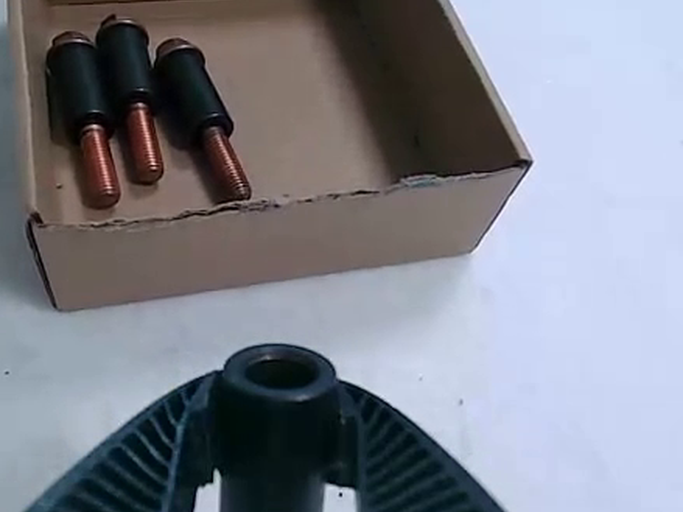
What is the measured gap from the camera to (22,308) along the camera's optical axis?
0.22m

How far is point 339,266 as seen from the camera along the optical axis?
0.24 metres

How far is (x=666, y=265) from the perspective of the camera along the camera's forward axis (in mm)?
277

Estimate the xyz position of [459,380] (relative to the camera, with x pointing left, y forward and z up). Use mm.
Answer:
(-39, 232, -41)

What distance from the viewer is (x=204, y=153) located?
26.2 centimetres

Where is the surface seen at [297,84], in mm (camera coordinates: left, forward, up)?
(18, 293, 71)

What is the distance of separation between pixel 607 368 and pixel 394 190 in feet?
0.33

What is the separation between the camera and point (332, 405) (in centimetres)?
12.1

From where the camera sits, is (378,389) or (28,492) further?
(378,389)

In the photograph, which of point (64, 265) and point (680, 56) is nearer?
point (64, 265)

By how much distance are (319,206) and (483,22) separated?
182 mm

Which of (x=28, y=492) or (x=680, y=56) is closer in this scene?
(x=28, y=492)

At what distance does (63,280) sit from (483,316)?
0.14 meters

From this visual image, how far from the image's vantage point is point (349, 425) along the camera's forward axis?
0.12 m

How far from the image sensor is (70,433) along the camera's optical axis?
7.86 inches

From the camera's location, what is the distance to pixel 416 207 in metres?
0.22

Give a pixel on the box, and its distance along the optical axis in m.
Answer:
(262, 246), 0.217 m

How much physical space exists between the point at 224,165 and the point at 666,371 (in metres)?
0.17
